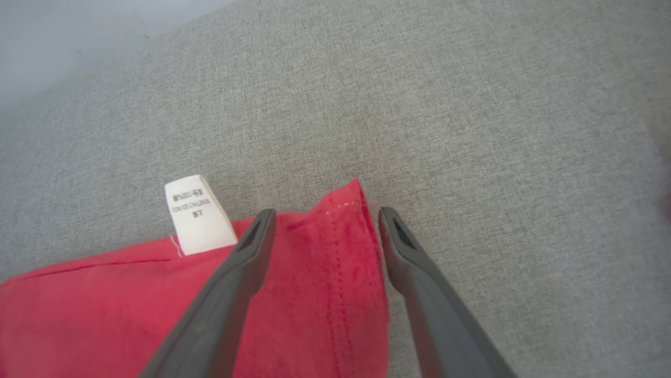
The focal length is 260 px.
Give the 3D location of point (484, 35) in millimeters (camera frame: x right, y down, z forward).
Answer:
(78, -91, 131)

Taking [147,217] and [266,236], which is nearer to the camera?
[266,236]

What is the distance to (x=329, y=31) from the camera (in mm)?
151

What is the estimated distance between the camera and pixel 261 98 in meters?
0.147

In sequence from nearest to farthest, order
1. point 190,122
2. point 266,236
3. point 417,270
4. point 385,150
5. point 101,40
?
point 417,270 → point 266,236 → point 385,150 → point 190,122 → point 101,40

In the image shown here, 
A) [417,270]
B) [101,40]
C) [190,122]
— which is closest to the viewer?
[417,270]

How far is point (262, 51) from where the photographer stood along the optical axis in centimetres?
15.7

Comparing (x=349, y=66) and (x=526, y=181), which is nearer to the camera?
(x=526, y=181)

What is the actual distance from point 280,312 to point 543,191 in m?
0.128

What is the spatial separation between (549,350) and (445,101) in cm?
11.8

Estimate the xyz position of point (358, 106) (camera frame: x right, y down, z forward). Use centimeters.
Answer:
(1.2, -5.3, 13.4)

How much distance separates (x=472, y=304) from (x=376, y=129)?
0.298 feet

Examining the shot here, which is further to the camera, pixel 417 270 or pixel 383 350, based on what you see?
pixel 383 350

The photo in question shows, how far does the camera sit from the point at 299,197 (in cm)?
12.8

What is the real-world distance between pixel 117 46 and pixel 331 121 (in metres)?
0.371

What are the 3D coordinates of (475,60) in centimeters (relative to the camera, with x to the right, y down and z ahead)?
(7.1, -7.6, 12.9)

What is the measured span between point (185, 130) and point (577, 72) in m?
0.211

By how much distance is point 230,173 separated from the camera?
139mm

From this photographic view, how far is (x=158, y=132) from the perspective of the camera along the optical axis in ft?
0.514

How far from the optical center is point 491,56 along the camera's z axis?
0.128 metres

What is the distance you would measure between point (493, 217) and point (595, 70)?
0.091 meters

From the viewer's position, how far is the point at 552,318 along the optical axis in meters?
0.100

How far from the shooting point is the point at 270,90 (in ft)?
0.484
